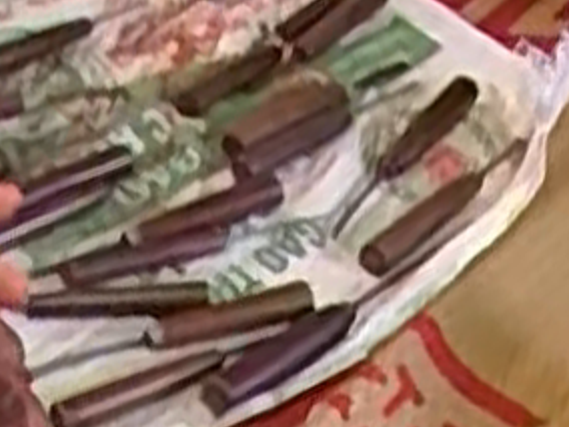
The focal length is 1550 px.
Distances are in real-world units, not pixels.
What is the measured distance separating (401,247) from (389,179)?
0.066 meters

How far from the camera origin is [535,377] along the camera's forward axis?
0.922m

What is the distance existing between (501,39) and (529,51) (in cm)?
6.9

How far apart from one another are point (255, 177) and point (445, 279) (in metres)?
0.144

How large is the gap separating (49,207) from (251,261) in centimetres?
12.9

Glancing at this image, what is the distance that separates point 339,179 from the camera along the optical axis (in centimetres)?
100.9

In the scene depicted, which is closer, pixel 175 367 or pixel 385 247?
pixel 175 367

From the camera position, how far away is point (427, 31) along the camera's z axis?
3.780 feet

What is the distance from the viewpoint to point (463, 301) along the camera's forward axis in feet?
3.056

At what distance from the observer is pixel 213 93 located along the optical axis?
1.052m

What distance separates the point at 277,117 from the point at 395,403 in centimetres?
24.6

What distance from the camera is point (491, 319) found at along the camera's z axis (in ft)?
3.068

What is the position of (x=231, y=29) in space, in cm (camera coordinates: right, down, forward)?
(-3.9, -13.5, 113.0)

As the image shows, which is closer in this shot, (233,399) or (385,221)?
(233,399)

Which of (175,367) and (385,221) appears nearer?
(175,367)

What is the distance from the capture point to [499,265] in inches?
37.85

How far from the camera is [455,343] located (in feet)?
3.057

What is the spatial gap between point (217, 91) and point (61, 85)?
106 mm

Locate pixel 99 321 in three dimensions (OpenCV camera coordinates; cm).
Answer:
(-10.6, 6.2, 88.4)

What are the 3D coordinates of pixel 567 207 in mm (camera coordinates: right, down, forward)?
(188, -4, 1034)

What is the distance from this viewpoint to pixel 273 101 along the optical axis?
1050 mm
